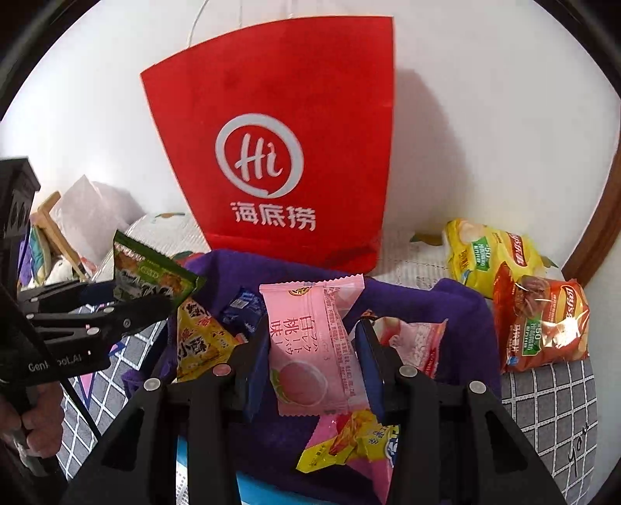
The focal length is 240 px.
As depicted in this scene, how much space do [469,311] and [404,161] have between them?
0.202 m

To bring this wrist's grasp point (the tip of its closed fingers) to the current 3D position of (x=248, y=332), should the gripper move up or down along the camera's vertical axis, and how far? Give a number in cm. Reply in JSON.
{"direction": "down", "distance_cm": 3.1}

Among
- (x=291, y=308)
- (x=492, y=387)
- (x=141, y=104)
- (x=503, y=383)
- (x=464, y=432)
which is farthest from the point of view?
(x=141, y=104)

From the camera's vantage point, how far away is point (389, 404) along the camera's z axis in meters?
0.064

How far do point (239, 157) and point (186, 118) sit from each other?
0.221 feet

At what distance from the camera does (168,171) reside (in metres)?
0.355

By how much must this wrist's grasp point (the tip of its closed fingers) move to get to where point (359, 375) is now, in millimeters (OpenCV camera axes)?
(18, 11, -36)

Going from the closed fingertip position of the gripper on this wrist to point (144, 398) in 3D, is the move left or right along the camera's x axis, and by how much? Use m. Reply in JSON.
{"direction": "left", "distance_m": 0.056}

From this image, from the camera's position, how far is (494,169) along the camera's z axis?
244 millimetres

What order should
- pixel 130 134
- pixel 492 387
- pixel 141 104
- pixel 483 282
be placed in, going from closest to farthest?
pixel 492 387, pixel 483 282, pixel 141 104, pixel 130 134

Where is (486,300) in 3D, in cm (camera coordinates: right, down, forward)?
(20.4, 4.3, 22.8)

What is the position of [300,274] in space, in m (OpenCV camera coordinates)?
(-0.016, 0.011, 0.257)

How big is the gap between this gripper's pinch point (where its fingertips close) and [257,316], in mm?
123

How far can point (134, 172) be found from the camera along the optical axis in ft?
1.199

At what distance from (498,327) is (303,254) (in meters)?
0.232

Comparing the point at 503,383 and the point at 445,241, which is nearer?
the point at 503,383

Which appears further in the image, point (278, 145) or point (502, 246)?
point (502, 246)

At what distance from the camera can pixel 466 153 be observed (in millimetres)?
244

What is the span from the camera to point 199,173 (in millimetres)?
211

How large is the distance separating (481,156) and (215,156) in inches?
12.73

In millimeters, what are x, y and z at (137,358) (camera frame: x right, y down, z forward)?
(-218, 115, 216)

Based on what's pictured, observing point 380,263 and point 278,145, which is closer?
point 278,145

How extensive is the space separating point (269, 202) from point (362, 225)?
9.2cm

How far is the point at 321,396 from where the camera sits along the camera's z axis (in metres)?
0.091

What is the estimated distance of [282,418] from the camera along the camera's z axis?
0.179 m

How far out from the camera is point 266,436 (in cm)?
16.7

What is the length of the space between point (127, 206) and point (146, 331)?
0.387m
